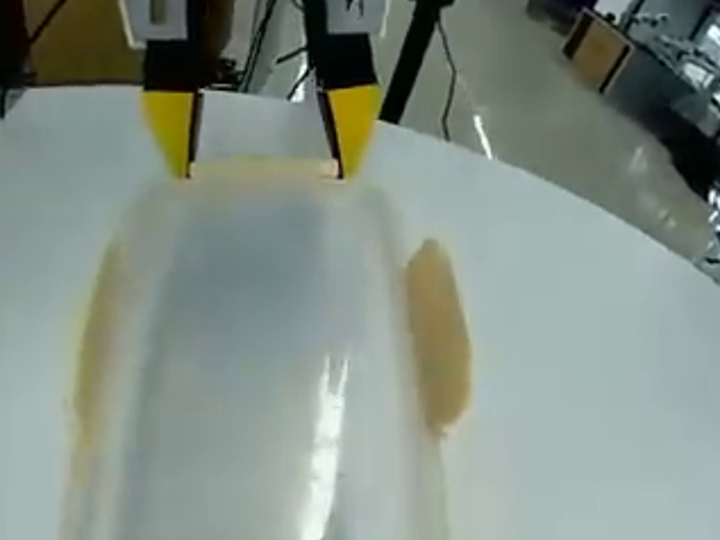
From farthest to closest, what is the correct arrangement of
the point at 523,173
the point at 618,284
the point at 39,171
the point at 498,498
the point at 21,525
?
the point at 523,173, the point at 618,284, the point at 39,171, the point at 498,498, the point at 21,525

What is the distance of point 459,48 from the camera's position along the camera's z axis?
10.879 ft

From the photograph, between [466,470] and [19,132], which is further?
[19,132]

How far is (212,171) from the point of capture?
0.194 metres

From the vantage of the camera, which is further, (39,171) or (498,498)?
(39,171)

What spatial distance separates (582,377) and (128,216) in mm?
369

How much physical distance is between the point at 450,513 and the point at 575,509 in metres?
0.106

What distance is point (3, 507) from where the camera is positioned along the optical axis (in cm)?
16.8

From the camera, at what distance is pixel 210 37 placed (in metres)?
0.180

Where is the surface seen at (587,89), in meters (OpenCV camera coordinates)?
(2.251, -1.897, 4.090)

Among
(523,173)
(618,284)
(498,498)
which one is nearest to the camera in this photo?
(498,498)

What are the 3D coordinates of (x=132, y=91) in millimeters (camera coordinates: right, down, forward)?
(-213, -200, 435)

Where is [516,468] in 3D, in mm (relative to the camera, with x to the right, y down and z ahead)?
(107, 119, 281)

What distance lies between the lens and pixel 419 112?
228.2 centimetres

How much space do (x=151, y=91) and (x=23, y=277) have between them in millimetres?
174

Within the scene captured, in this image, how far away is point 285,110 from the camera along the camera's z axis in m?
0.468

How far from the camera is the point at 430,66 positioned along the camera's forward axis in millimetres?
2789

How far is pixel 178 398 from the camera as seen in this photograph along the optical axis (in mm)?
183

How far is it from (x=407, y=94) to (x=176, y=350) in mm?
673

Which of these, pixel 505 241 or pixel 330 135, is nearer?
pixel 330 135

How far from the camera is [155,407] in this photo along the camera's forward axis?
17.9 centimetres

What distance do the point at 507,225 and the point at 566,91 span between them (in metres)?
3.947

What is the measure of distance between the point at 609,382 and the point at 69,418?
40.4 centimetres
